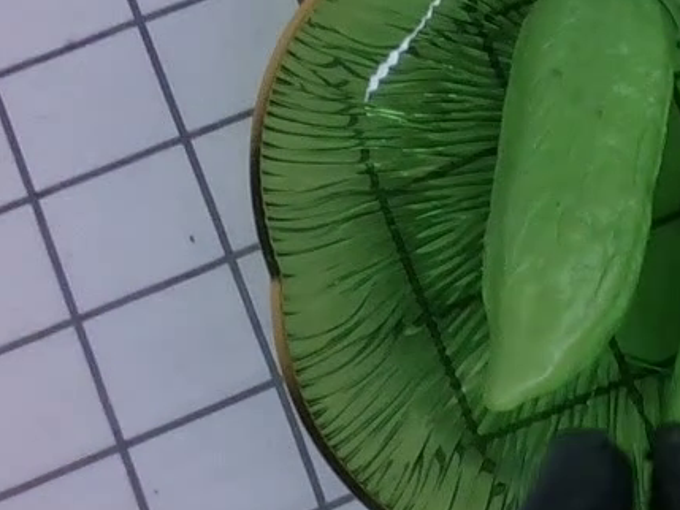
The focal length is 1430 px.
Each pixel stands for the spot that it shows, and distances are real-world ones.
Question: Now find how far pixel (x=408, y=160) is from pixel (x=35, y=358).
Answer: 12.3 centimeters.

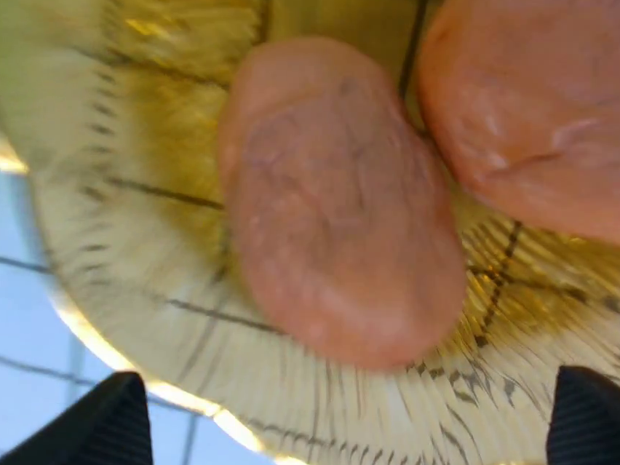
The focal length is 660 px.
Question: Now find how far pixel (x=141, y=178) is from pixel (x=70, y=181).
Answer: 2.3 centimeters.

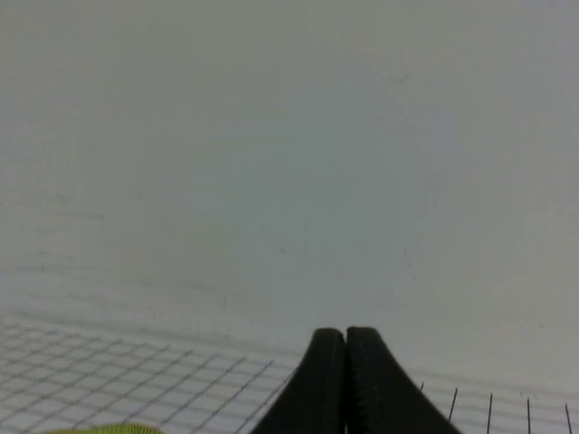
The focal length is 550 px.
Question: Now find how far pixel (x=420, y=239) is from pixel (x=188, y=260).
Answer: 39.0 centimeters.

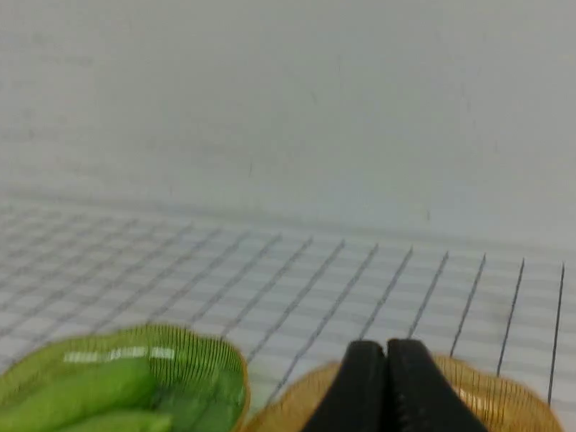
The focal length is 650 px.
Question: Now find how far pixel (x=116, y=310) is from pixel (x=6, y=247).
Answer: 28.6 centimeters.

